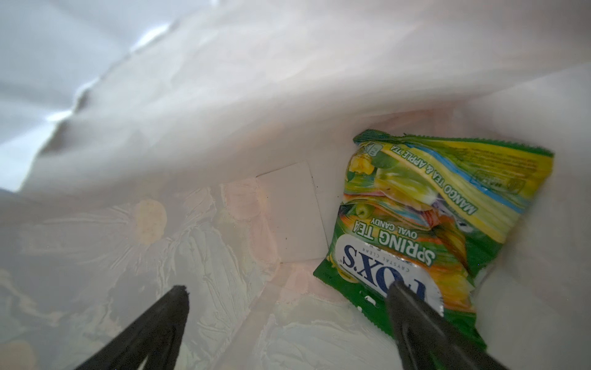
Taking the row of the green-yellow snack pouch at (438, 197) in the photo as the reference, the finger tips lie below it.
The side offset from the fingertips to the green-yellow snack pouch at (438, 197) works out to 10.9 cm right.
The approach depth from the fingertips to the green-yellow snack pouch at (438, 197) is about 6.2 cm.
